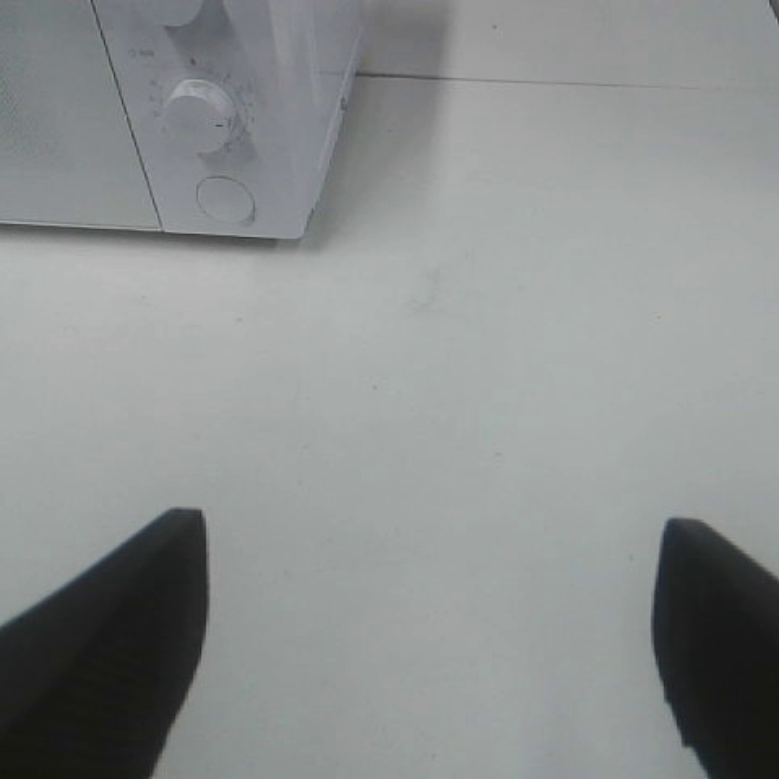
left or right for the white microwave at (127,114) That's left.
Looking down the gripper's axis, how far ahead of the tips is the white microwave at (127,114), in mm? It's 386 millimeters.
